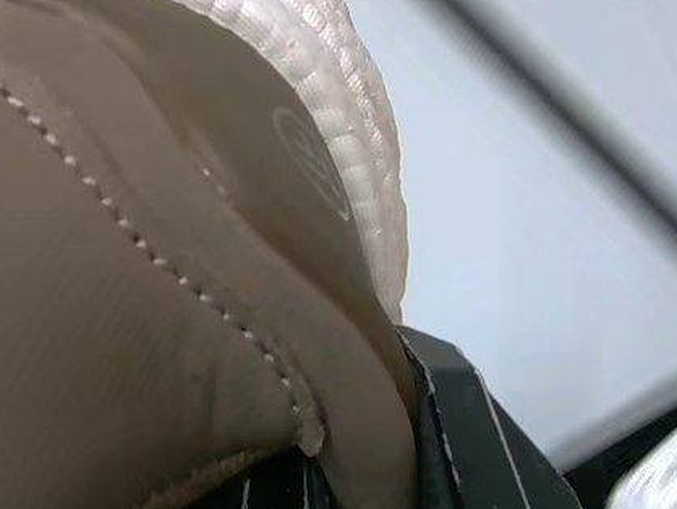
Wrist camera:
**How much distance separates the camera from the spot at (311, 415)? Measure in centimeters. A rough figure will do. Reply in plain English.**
The spot at (311, 415) sits 6 cm from the camera.

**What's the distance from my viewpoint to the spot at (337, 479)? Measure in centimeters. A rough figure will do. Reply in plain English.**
The estimated depth of the spot at (337, 479) from the camera is 6 cm.

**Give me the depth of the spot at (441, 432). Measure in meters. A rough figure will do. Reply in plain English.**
The z-distance from the camera to the spot at (441, 432) is 0.07 m.

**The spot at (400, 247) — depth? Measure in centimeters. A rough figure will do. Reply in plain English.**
The z-distance from the camera to the spot at (400, 247) is 11 cm.

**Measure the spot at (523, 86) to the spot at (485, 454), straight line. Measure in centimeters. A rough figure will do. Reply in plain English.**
As the crow flies, the spot at (523, 86) to the spot at (485, 454) is 63 cm.

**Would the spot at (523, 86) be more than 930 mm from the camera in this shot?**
No

